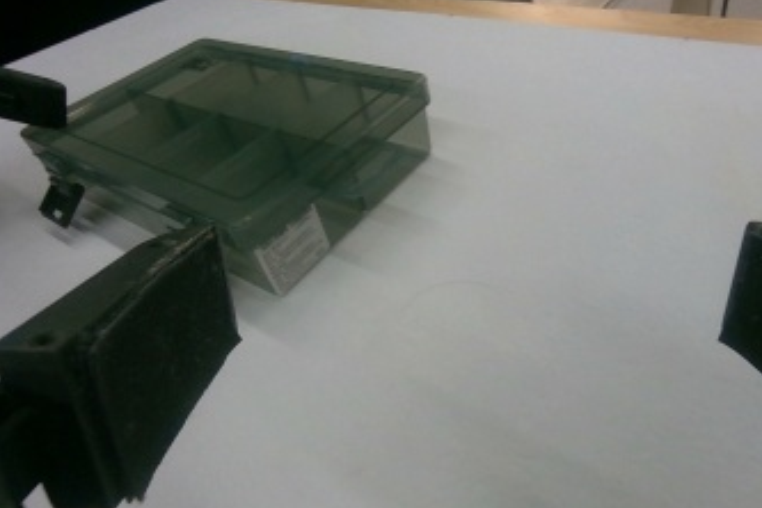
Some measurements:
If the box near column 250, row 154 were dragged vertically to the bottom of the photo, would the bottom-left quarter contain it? yes
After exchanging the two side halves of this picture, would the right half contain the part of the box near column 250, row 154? yes
